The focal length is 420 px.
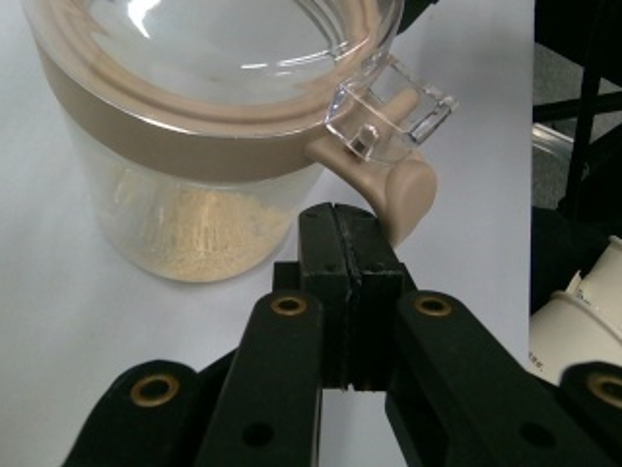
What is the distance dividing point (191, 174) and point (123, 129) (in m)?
0.016

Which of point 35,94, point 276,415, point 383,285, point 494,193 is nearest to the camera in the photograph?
point 276,415

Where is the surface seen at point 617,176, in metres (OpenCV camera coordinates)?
(0.262, -0.049, 0.372)

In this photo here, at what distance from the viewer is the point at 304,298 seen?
2.98 inches

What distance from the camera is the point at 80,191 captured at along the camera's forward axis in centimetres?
16.2

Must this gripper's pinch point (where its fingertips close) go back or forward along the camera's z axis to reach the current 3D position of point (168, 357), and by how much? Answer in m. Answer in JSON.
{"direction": "forward", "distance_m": 0.034}

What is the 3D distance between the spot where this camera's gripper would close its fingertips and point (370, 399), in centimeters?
7.8

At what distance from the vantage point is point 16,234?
14.9 cm

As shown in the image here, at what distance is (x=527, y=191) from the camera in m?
0.235

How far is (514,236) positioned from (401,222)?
0.495 ft

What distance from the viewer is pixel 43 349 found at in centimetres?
13.7

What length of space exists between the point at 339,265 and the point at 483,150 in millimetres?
184

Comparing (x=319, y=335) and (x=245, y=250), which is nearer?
(x=319, y=335)

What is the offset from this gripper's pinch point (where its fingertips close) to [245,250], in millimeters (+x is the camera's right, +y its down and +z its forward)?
(-28, -2, 40)

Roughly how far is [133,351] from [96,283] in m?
0.029

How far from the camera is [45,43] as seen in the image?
0.078 m

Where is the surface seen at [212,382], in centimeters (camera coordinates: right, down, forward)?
(-1.5, 2.3, 6.4)

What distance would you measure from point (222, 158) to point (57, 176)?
0.372ft

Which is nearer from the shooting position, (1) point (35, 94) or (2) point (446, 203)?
(1) point (35, 94)

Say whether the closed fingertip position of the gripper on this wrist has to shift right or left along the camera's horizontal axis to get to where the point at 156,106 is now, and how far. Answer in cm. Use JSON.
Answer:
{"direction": "left", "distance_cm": 3.3}

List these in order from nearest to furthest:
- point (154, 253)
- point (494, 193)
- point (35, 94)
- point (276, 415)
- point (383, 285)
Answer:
point (276, 415), point (383, 285), point (154, 253), point (35, 94), point (494, 193)

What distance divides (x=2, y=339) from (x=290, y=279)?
110 millimetres

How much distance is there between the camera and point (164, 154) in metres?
0.083

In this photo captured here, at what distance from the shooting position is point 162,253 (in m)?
0.145

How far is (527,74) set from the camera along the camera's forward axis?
0.276 metres

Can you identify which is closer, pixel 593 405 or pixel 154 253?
pixel 593 405

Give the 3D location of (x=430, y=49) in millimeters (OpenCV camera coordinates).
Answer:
(72, -111, 258)
